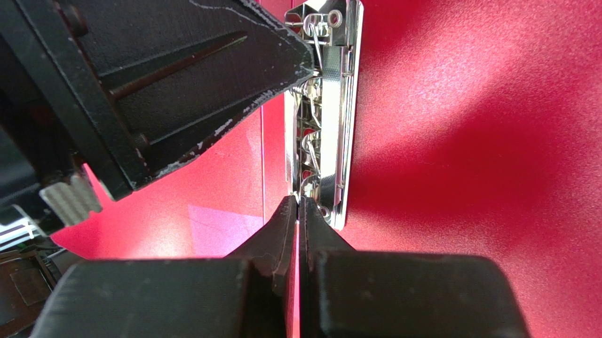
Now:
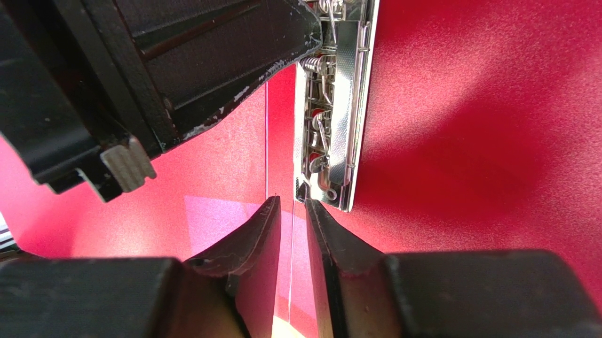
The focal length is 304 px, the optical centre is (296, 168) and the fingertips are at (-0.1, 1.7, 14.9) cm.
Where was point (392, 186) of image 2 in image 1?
[386, 198]
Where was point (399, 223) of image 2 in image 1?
[395, 231]
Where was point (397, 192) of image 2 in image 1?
[391, 204]
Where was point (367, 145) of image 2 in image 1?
[357, 163]
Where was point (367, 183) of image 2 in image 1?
[360, 196]
